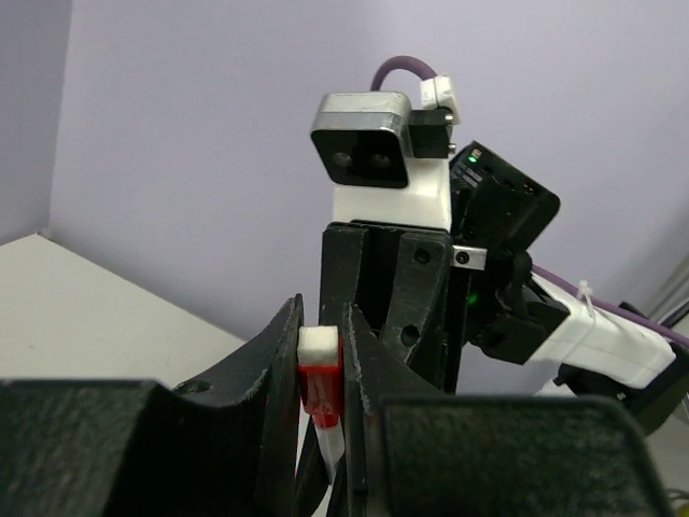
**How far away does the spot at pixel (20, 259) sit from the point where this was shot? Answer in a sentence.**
The z-distance from the camera to the spot at pixel (20, 259) is 70.9 centimeters.

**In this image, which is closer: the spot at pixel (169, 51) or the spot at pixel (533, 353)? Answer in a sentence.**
For the spot at pixel (169, 51) versus the spot at pixel (533, 353), closer to the camera is the spot at pixel (533, 353).

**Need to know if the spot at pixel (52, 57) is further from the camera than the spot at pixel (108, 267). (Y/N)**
N.

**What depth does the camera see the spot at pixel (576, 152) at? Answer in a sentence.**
The distance between the lens and the spot at pixel (576, 152) is 59.4 centimeters.

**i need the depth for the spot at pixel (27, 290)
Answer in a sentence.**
The range from the camera to the spot at pixel (27, 290) is 66.1 centimeters.

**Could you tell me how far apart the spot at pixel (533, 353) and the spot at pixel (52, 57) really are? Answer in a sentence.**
The distance separating the spot at pixel (533, 353) and the spot at pixel (52, 57) is roughly 79.2 centimeters.

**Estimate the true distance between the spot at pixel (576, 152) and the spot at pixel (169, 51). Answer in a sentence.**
Measured point to point, the spot at pixel (576, 152) and the spot at pixel (169, 51) are 62.6 centimeters apart.

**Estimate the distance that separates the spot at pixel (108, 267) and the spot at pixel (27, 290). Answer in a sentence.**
Measured in 3D, the distance from the spot at pixel (108, 267) to the spot at pixel (27, 290) is 16.8 centimeters.

